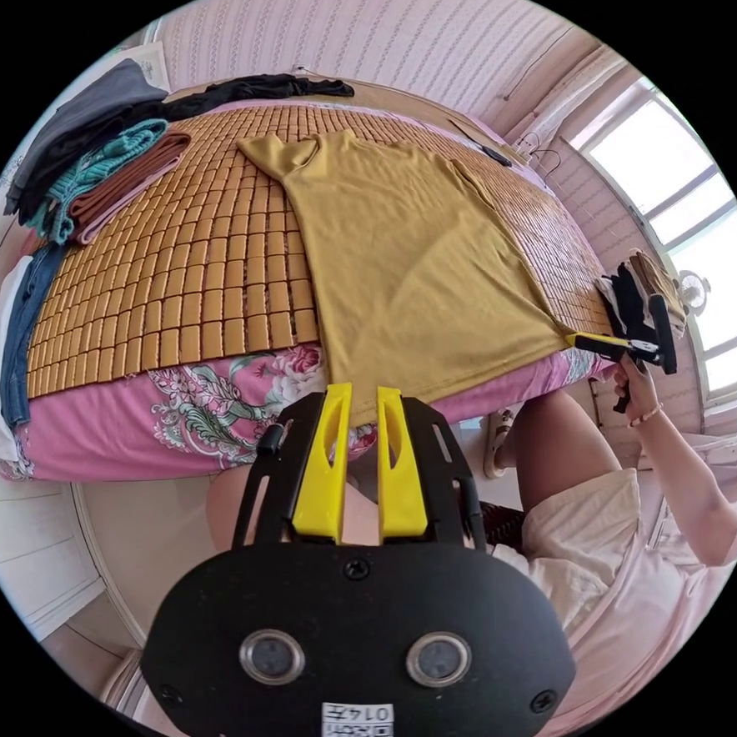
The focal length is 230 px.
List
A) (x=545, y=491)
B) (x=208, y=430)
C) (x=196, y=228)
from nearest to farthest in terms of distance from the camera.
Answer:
(x=208, y=430) → (x=196, y=228) → (x=545, y=491)

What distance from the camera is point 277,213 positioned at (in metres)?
0.308

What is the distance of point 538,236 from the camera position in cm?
60.1

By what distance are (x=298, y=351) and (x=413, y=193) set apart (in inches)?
17.51

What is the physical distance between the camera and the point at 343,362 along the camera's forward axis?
0.274 metres

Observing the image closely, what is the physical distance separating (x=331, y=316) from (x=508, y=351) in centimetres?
30.1

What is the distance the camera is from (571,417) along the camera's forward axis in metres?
0.407

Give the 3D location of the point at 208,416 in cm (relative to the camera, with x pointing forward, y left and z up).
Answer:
(22.0, 17.7, -5.0)

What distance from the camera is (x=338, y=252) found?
1.043ft

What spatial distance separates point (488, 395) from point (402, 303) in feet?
0.674

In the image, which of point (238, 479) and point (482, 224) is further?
point (482, 224)

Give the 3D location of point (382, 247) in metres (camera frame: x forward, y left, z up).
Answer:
(0.345, -0.022, 0.192)

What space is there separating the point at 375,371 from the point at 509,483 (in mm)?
1167

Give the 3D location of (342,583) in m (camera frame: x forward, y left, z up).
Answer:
(0.039, 0.006, -0.049)

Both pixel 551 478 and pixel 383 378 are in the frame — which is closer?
pixel 383 378

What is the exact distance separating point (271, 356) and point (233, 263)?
150 mm

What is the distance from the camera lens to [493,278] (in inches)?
16.29

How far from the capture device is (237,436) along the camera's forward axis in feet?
0.743

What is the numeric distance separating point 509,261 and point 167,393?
672 mm

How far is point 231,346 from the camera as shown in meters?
0.242

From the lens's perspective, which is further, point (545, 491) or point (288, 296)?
point (545, 491)

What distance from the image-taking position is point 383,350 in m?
0.296

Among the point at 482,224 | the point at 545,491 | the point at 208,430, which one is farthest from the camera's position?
the point at 482,224
